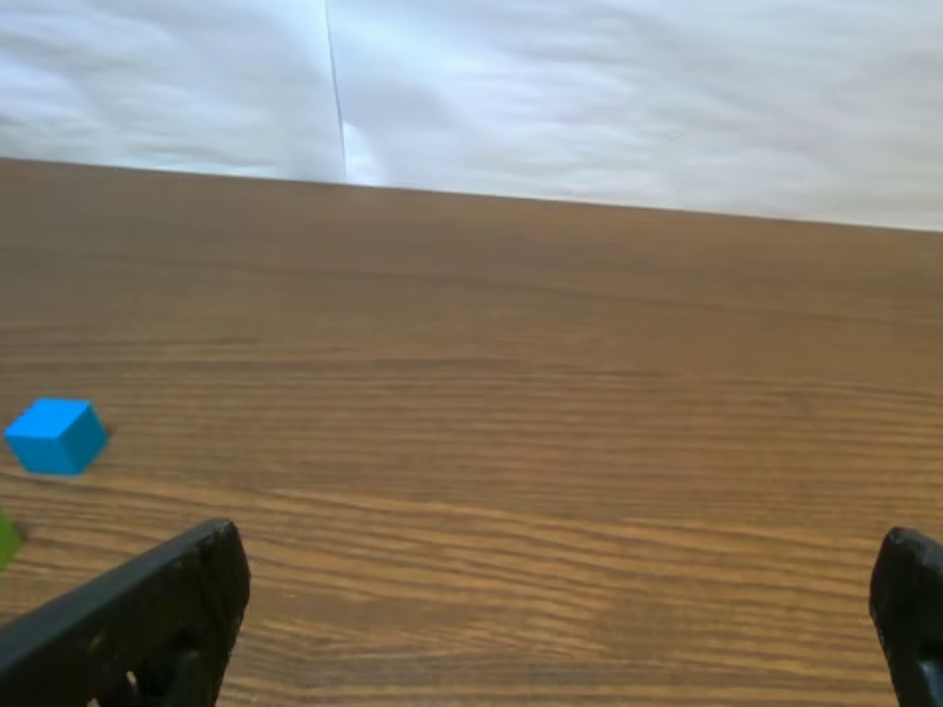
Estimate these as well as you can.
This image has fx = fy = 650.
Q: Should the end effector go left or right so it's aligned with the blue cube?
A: Left
